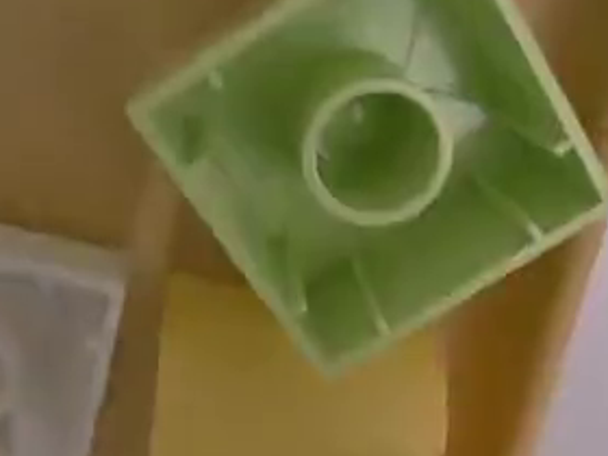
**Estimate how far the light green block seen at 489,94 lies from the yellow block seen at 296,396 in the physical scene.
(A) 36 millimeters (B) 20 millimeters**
(A)

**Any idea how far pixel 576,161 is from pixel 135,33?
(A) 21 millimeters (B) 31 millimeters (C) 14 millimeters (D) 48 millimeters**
(D)

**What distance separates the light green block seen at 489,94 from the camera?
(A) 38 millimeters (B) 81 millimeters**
(B)

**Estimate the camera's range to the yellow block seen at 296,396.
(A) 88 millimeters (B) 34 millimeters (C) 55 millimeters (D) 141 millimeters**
(A)

